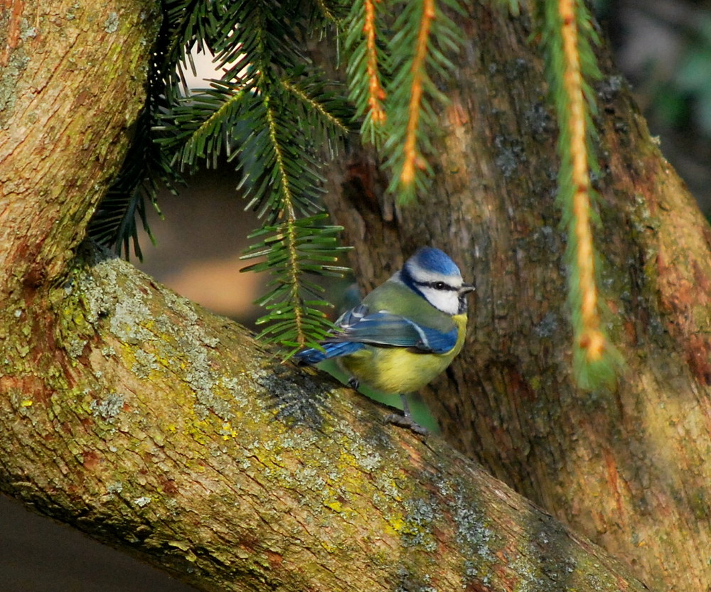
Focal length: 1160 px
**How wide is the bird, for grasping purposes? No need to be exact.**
~6 centimetres.

